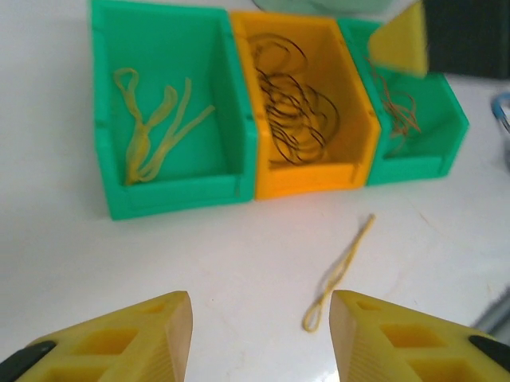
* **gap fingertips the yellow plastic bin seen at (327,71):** 12 in
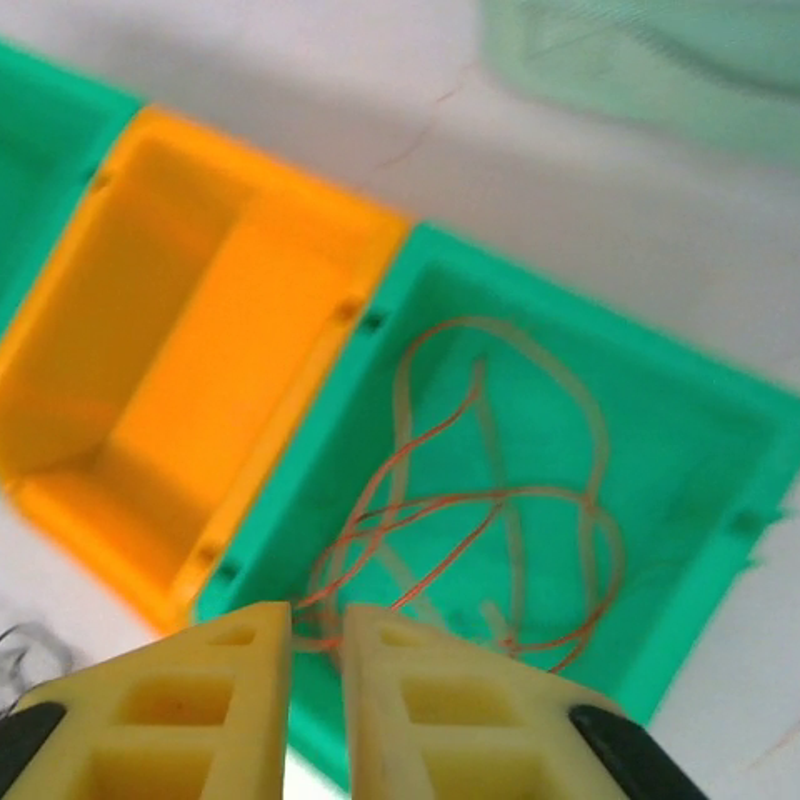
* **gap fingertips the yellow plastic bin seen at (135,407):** 9 in
